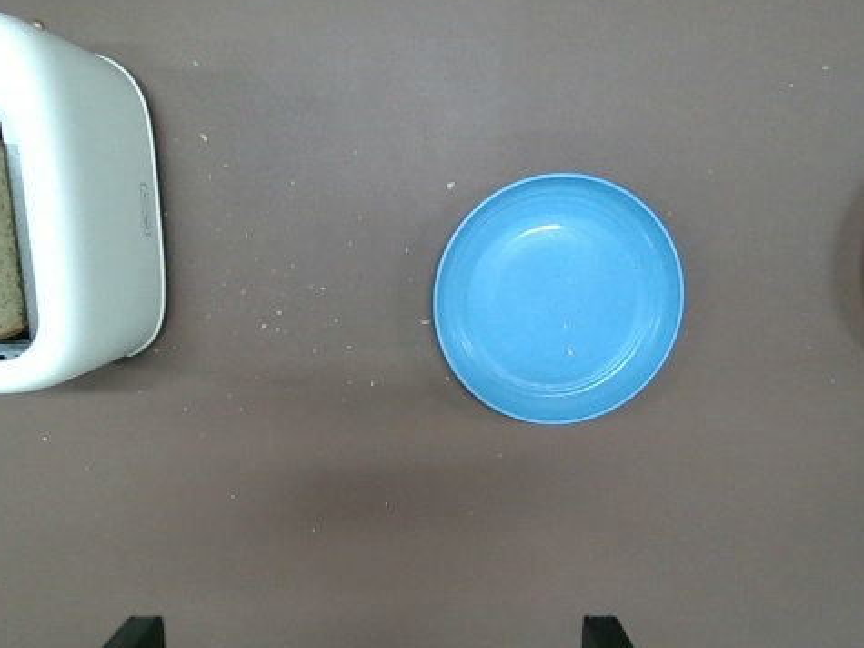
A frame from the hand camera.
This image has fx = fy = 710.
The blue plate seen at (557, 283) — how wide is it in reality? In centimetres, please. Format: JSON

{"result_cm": 19.8}

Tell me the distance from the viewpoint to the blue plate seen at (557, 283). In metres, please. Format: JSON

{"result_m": 0.570}

